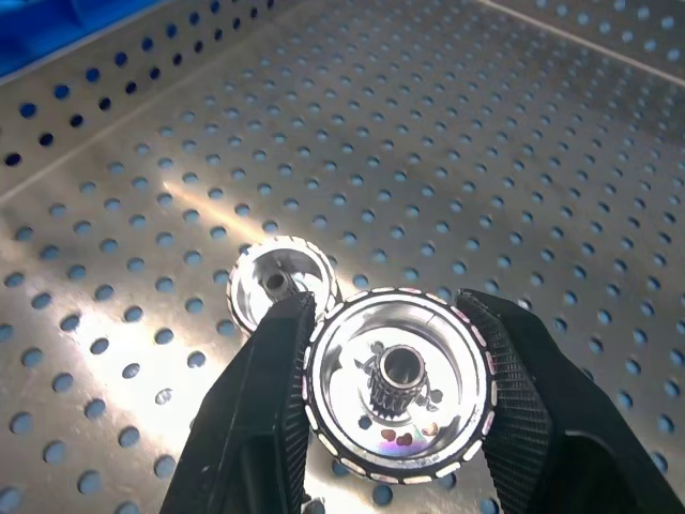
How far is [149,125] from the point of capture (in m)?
0.212

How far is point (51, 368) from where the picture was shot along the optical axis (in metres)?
0.146

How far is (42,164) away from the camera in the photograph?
18.7 centimetres

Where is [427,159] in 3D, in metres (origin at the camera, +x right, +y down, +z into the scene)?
(0.047, -0.050, 0.224)

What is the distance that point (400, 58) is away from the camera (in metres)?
0.268

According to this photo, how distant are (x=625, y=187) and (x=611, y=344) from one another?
9.8 cm

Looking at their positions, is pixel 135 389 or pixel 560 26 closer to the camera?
pixel 135 389

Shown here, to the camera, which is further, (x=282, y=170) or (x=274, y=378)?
(x=282, y=170)

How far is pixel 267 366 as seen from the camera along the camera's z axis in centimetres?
7.5

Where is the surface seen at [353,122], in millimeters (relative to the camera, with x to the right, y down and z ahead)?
(8, -72, 232)

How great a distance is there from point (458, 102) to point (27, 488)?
0.265m

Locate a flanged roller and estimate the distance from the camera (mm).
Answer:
[399,389], 81 mm

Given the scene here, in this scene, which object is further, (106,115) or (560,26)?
(560,26)

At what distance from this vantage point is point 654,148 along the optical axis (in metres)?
0.250

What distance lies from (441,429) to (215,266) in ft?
0.402

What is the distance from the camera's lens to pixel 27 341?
0.150 m

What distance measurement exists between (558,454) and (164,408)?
0.415ft

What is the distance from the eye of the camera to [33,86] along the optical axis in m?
0.168
